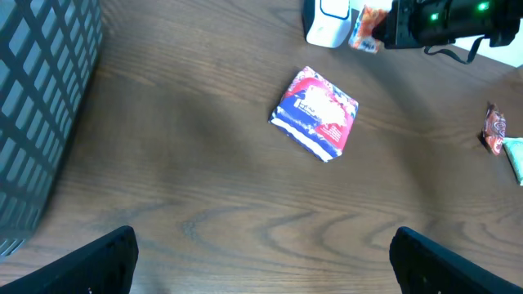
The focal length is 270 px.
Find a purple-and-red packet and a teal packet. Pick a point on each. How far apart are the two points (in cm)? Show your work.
Purple-and-red packet: at (315, 111), depth ≈ 46.4 cm
Teal packet: at (511, 145), depth ≈ 72.5 cm
Offset across the image ≈ 59.7 cm
Depth offset = 72.5 - 46.4 = 26.1 cm
Straight-line distance = √(offset across the image² + depth offset²) = √(59.7² + 26.1²) = 65.2 cm
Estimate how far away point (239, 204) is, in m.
0.408
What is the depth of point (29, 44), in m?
0.210
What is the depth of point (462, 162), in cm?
63.7
